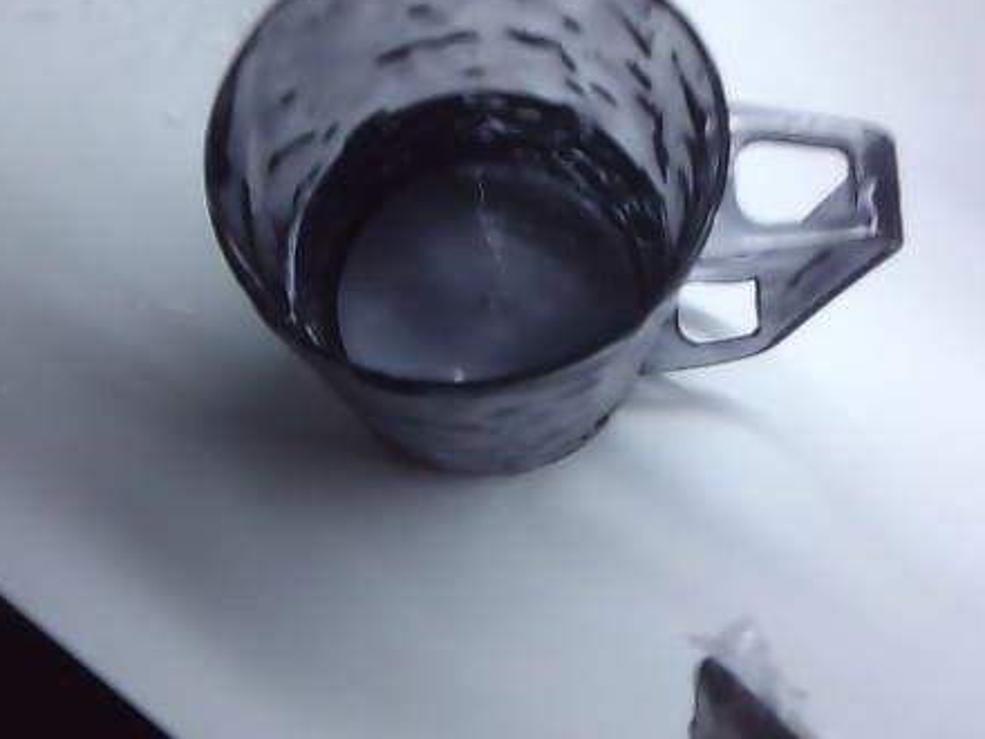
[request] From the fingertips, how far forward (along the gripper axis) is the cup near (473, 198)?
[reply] around 15.1 cm
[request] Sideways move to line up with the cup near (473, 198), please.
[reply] 2.4 cm to the right
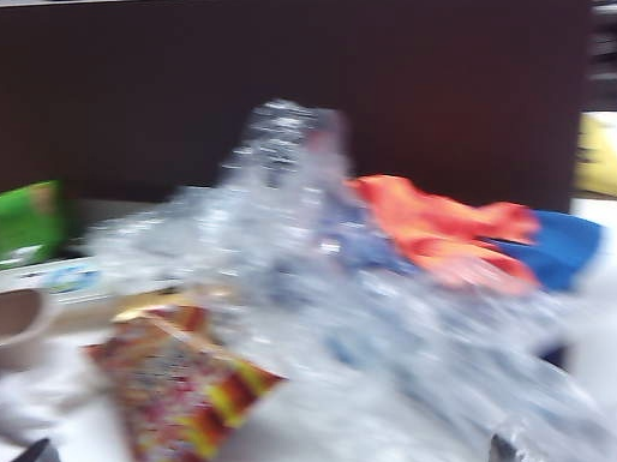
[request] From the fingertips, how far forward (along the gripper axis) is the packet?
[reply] around 25.6 cm
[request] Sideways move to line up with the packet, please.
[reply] 12.0 cm to the left
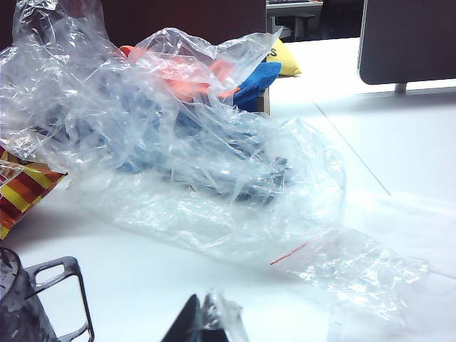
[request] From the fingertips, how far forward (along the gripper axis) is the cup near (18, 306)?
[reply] around 4.8 cm
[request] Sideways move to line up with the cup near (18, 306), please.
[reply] 11.0 cm to the left
